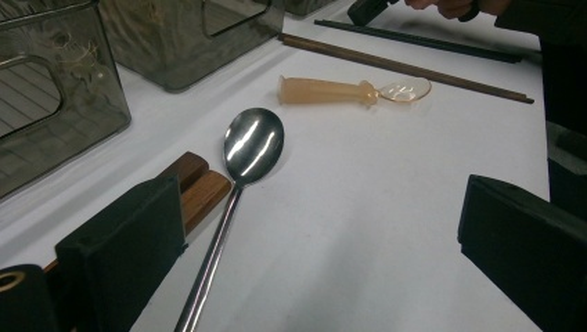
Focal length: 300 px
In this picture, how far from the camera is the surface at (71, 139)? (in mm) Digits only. 164
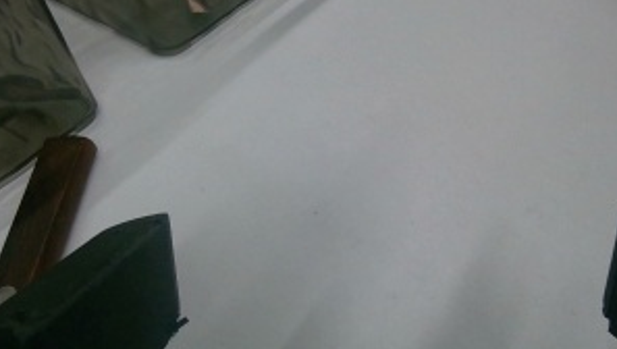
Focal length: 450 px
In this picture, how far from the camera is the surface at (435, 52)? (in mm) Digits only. 212
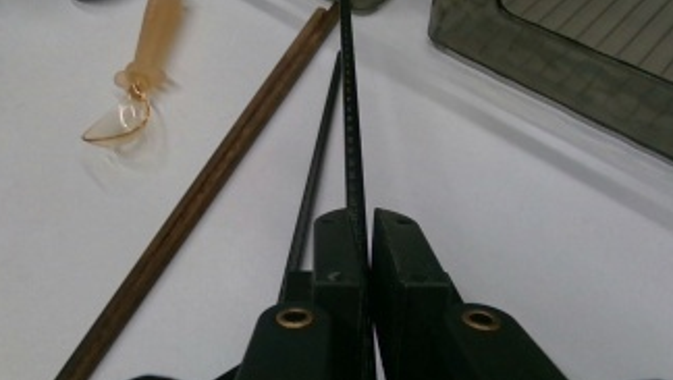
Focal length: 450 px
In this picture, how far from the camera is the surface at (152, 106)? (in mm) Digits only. 226
